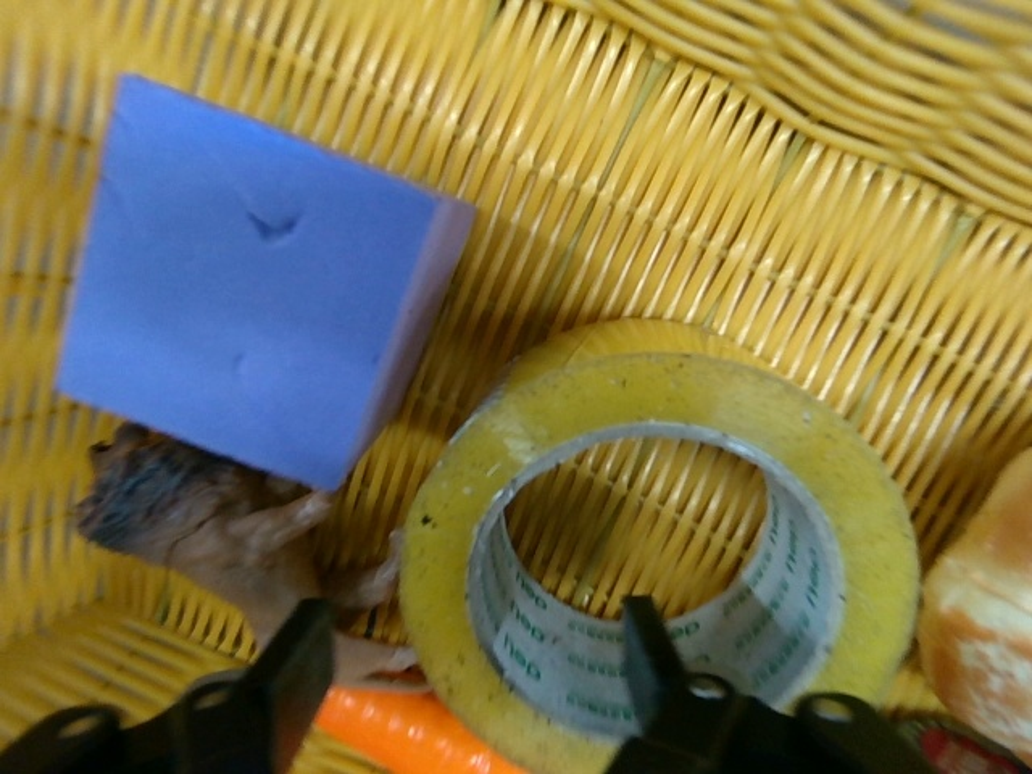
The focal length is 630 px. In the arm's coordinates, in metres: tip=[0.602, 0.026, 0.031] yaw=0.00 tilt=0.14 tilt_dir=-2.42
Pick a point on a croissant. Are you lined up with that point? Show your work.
Croissant: pixel (984, 629)
Spot straight below the gripper: (478, 616)
Offset right in the picture ≈ 0.119 m
Offset up in the picture ≈ 0.007 m, ignoring height (the point only appears below the landing spot because of the viewpoint)
Picture right, in the arm's axes = (cos(yaw), sin(yaw)) = (cos(0.00), sin(0.00)) = (1.000, 0.000)
Picture up, in the arm's axes = (-sin(yaw), cos(yaw)) = (0.000, 1.000)
Move = offset right * picture right + offset up * picture up = 0.119 * (1.000, 0.000) + 0.007 * (0.000, 1.000) = (0.119, 0.007) m
New position = tip + move = (0.602, 0.026) + (0.119, 0.007) = (0.721, 0.033) m
Distance to move = sqrt(0.119^2 + 0.007^2) = 0.119 m
Lined up (within 0.02 m)? 0.119 >= 0.02, so no
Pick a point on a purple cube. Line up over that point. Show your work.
Purple cube: pixel (242, 291)
Spot straight below the gripper: (478, 616)
Offset right in the picture ≈ -0.036 m
Offset up in the picture ≈ 0.087 m
Picture right, in the arm's axes = (cos(yaw), sin(yaw)) = (cos(0.00), sin(0.00)) = (1.000, 0.000)
Picture up, in the arm's axes = (-sin(yaw), cos(yaw)) = (0.000, 1.000)
Move = offset right * picture right + offset up * picture up = -0.036 * (1.000, 0.000) + 0.087 * (0.000, 1.000) = (-0.036, 0.087) m
New position = tip + move = (0.602, 0.026) + (-0.036, 0.087) = (0.566, 0.113) m
Distance to move = sqrt((-0.036)^2 + 0.087^2) = 0.094 m
Already lined up (within 0.02 m)? 0.094 >= 0.02, so no
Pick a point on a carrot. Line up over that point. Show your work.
Carrot: pixel (387, 734)
Spot straight below the gripper: (478, 616)
Offset right in the picture ≈ -0.029 m
Offset up in the picture ≈ -0.043 m
Picture right, in the arm's axes = (cos(yaw), sin(yaw)) = (cos(0.00), sin(0.00)) = (1.000, 0.000)
Picture up, in the arm's axes = (-sin(yaw), cos(yaw)) = (0.000, 1.000)
Move = offset right * picture right + offset up * picture up = -0.029 * (1.000, 0.000) + (-0.043) * (0.000, 1.000) = (-0.029, -0.043) m
New position = tip + move = (0.602, 0.026) + (-0.029, -0.043) = (0.573, -0.017) m
Distance to move = sqrt((-0.029)^2 + (-0.043)^2) = 0.052 m
Already lined up (within 0.02 m)? 0.052 >= 0.02, so no
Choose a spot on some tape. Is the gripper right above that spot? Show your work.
Tape: pixel (839, 532)
Spot straight below the gripper: (478, 616)
Offset right in the picture ≈ 0.077 m
Offset up in the picture ≈ 0.038 m
Picture right, in the arm's axes = (cos(yaw), sin(yaw)) = (cos(0.00), sin(0.00)) = (1.000, 0.000)
Picture up, in the arm's axes = (-sin(yaw), cos(yaw)) = (0.000, 1.000)
Move = offset right * picture right + offset up * picture up = 0.077 * (1.000, 0.000) + 0.038 * (0.000, 1.000) = (0.077, 0.038) m
New position = tip + move = (0.602, 0.026) + (0.077, 0.038) = (0.679, 0.064) m
Distance to move = sqrt(0.077^2 + 0.038^2) = 0.086 m
Lined up (within 0.02 m)? 0.086 >= 0.02, so no
